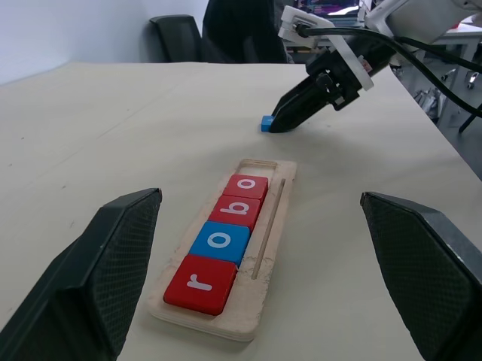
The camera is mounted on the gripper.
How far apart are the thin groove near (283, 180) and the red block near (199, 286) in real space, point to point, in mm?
The distance is about 133 millimeters.
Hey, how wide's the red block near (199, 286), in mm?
Maybe 32 millimeters.
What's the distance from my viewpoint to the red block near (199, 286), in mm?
Looks like 156 millimeters.
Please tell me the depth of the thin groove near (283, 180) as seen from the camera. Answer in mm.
I'd estimate 261 millimeters.
